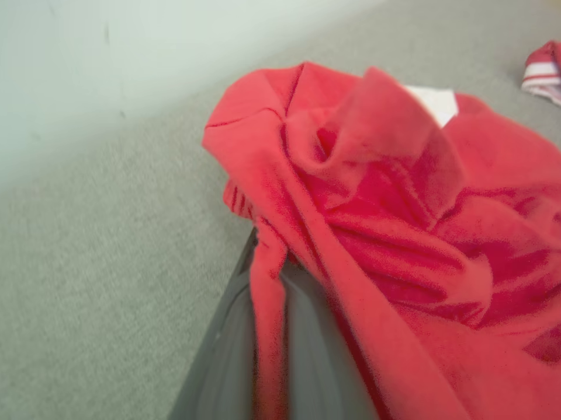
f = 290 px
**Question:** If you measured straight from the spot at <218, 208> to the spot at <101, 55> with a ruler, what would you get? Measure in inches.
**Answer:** That's roughly 9.8 inches.

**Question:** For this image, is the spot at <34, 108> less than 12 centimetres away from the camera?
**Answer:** no

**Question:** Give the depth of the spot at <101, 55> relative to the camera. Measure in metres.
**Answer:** Somewhere near 0.288 metres.

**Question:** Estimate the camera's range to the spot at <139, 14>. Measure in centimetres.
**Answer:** Roughly 28.5 centimetres from the viewpoint.

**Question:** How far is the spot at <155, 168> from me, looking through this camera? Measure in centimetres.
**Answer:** Approximately 18.3 centimetres.

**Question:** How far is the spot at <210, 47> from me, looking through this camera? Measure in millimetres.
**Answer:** The camera is 366 millimetres from the spot at <210, 47>.

